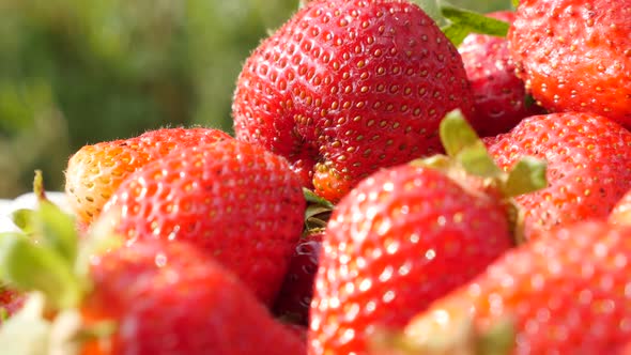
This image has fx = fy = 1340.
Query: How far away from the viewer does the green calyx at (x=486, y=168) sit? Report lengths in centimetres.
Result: Approx. 19 centimetres
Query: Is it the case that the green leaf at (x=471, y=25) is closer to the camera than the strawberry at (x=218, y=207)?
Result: Nope
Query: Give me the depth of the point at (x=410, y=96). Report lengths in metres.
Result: Approx. 0.25 metres
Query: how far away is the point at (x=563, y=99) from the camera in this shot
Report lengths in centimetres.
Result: Approx. 25 centimetres
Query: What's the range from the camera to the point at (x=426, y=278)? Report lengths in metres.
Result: Approx. 0.18 metres
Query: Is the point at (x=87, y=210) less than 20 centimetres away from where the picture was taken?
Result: Nope
